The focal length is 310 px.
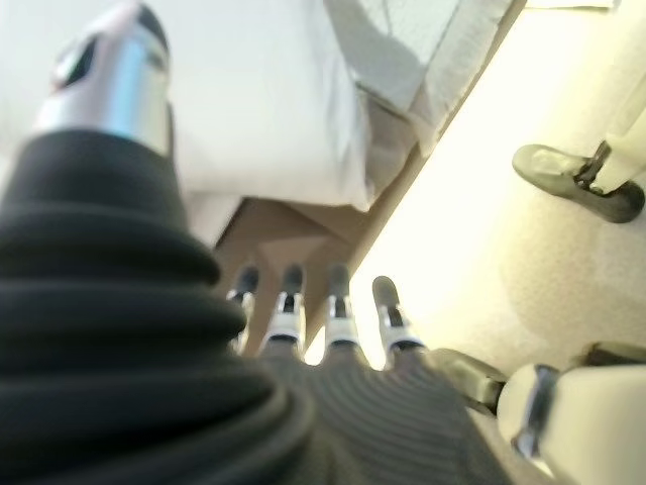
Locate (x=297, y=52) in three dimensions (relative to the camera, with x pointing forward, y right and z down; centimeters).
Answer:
(30.9, -0.3, -16.2)

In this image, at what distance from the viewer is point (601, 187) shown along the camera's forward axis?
0.464 metres

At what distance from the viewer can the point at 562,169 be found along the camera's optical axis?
49.8cm

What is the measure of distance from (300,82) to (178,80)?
0.115 meters

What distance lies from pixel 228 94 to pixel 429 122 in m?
0.263

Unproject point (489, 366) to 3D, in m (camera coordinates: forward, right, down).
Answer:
(0.445, 0.262, 0.202)

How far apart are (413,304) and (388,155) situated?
0.252 metres

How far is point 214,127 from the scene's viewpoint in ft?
1.010

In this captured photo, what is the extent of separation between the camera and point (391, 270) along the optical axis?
21.40 inches

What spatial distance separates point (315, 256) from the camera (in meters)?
0.426

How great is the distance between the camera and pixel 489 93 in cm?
60.7

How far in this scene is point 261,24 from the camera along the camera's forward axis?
0.304 m

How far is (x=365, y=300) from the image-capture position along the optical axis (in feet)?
1.750

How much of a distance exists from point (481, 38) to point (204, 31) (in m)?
0.362

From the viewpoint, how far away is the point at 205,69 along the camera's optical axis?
0.302 m

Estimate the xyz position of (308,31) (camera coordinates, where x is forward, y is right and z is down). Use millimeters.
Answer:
(308, 8, -181)
